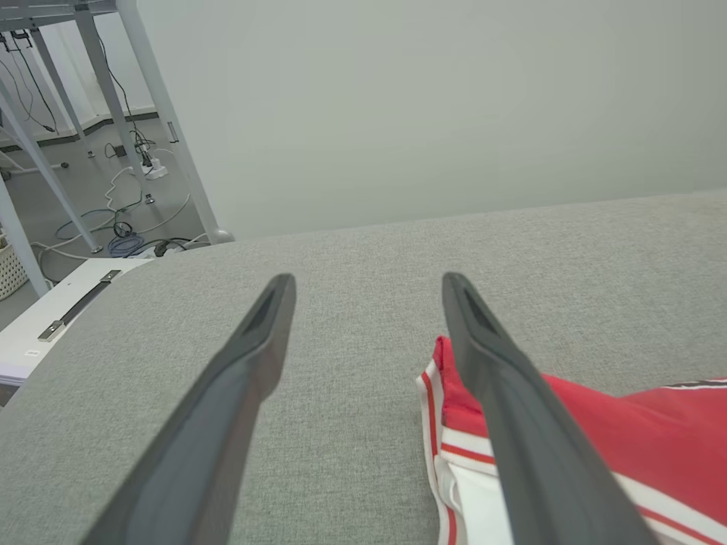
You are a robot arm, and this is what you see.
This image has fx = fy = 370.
Of the spot at pixel (340, 33) and the spot at pixel (80, 24), which sits deeper in the scene?

The spot at pixel (80, 24)

Camera distance of the spot at pixel (130, 97)?

235.3 cm

what is distance between the spot at pixel (68, 522) and the spot at pixel (340, 33)

59.9 cm

What distance is the spot at pixel (284, 400) from the camera at?

26.2 cm

Distance from the spot at pixel (130, 97) to the spot at pixel (80, 24)?

144.3 cm

Tell me if the spot at pixel (122, 53) is farther away than the spot at pixel (68, 522). Write 1 for yes and 0 for no.

1

